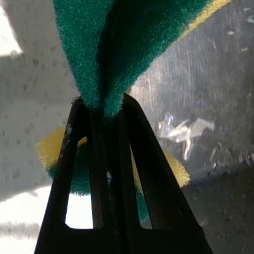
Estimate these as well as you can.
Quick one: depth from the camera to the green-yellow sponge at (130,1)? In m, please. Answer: Depth: 0.100 meters.
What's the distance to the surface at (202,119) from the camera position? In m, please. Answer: Maybe 0.470 meters.
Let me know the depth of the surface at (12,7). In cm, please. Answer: Approximately 15.1 centimeters.
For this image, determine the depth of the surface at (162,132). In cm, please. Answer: The depth is 45.7 centimeters.
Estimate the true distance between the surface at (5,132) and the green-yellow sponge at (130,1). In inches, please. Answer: roughly 3.3 inches
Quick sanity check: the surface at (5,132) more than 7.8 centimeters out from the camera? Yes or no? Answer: Yes
